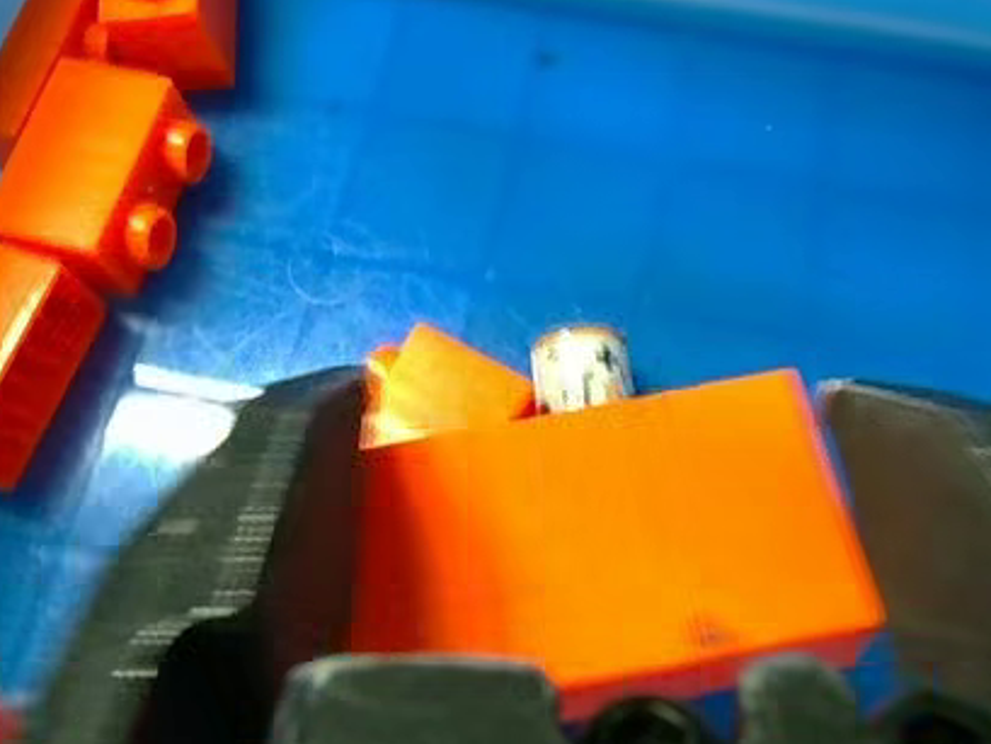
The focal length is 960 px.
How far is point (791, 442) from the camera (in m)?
0.099
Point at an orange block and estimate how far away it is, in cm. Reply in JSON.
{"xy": [606, 527], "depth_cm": 9.7}
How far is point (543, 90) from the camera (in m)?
0.160
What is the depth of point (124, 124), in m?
0.140
